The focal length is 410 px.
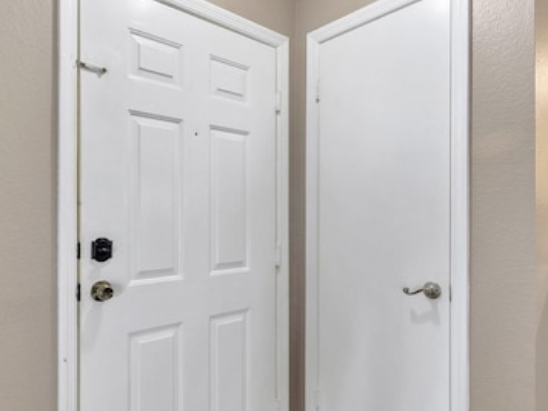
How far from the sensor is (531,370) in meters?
1.27

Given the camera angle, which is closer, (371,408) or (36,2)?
(36,2)

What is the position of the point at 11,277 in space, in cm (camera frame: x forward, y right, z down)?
(115, -77, 21)

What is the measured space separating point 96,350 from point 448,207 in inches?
51.9

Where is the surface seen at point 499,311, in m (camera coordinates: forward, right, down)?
(1.35, 0.74, 0.35)

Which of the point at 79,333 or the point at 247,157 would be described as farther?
the point at 247,157

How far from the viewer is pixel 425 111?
1.55 metres

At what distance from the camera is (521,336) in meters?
1.30

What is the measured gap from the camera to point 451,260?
4.79 ft

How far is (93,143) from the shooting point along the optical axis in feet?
4.36

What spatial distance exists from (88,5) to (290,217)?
1.18m

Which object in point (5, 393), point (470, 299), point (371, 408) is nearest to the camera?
point (5, 393)

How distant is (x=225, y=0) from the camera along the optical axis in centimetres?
174

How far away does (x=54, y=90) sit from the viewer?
1256 mm

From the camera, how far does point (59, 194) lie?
4.07 feet

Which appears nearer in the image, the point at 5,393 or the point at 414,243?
the point at 5,393

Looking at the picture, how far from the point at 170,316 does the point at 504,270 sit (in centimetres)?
118

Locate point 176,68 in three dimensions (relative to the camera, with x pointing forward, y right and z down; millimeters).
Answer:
(1564, -378, -520)

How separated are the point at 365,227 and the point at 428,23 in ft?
2.62

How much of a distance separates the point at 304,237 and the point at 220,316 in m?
0.55

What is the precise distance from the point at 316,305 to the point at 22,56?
58.5 inches

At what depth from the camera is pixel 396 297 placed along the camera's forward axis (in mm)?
1618

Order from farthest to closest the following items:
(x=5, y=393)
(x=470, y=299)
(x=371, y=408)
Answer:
(x=371, y=408), (x=470, y=299), (x=5, y=393)
